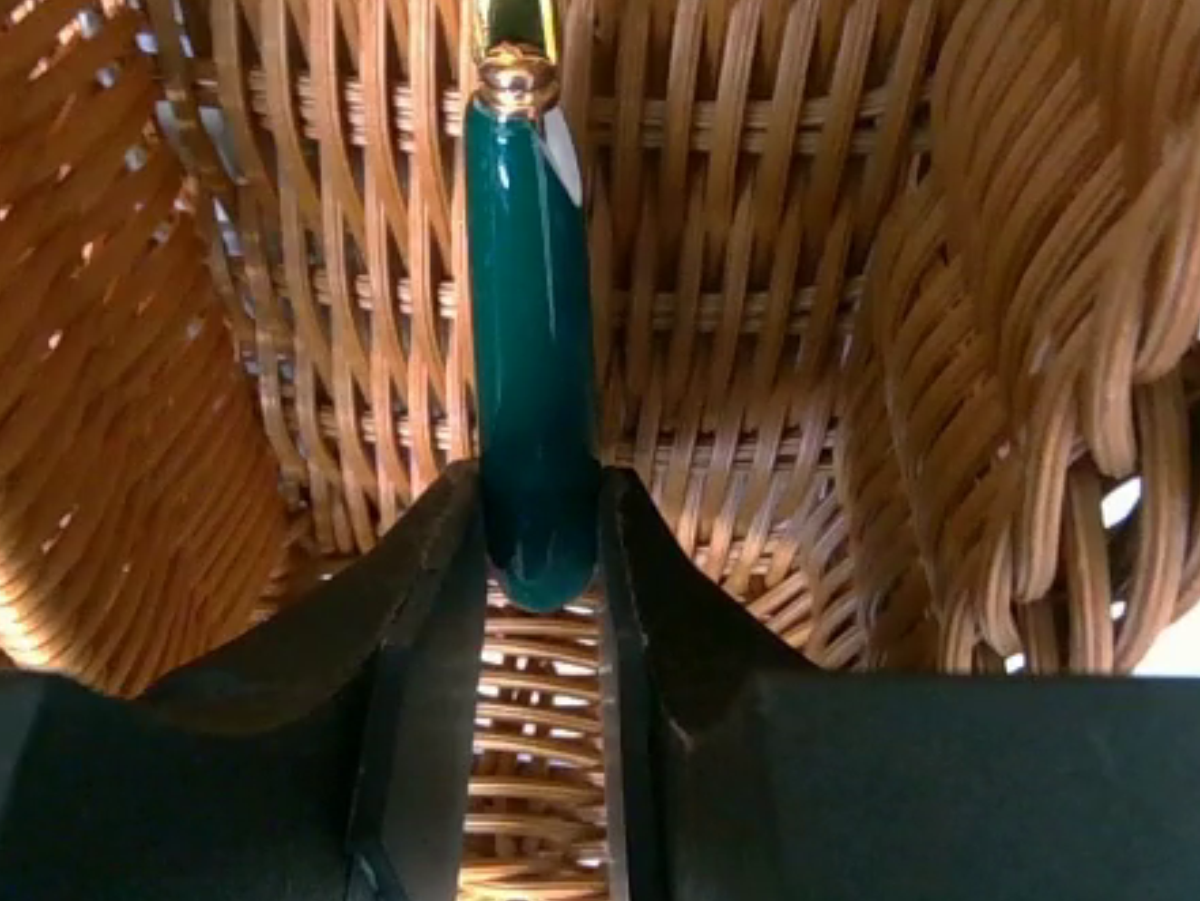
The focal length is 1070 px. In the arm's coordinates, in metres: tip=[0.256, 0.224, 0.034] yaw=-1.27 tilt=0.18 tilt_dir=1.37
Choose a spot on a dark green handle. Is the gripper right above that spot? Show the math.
Dark green handle: pixel (526, 219)
Spot straight below the gripper: (542, 490)
Offset right in the image ≈ 0.000 m
Offset up in the image ≈ 0.049 m
Image right, in the arm's axes = (cos(yaw), sin(yaw)) = (cos(-1.27), sin(-1.27)) = (0.296, -0.955)
Image up, in the arm's axes = (-sin(yaw), cos(yaw)) = (0.955, 0.296)
Move = offset right * image right + offset up * image up = 0.000 * (0.296, -0.955) + 0.049 * (0.955, 0.296) = (0.047, 0.015) m
New position = tip + move = (0.256, 0.224) + (0.047, 0.015) = (0.303, 0.239) m
Distance to move = sqrt(0.047^2 + 0.015^2) = 0.049 m
Lined up (within 0.02 m)? 0.049 >= 0.02, so no
